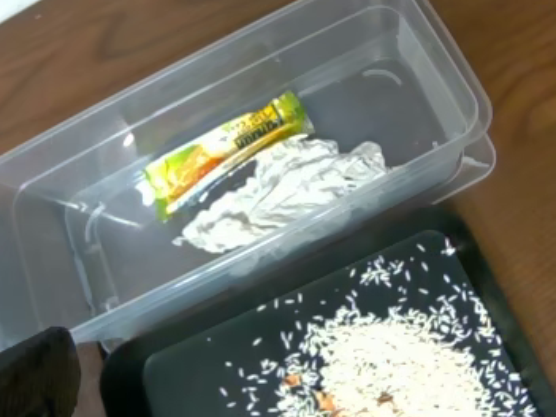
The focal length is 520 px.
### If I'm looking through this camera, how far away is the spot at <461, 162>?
36.0 cm.

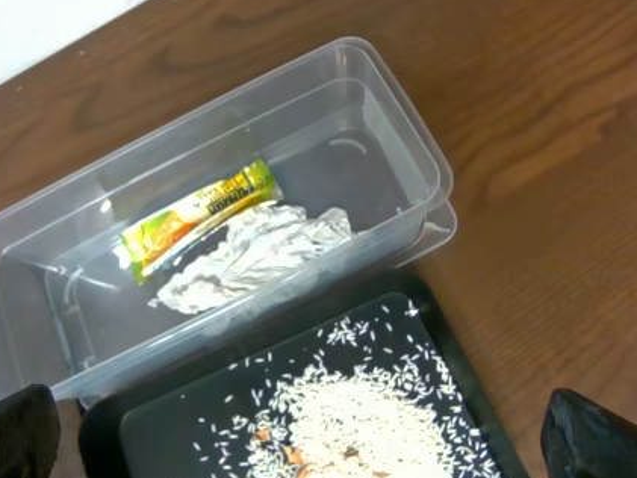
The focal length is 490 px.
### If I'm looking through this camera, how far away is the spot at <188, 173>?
37.4 cm.

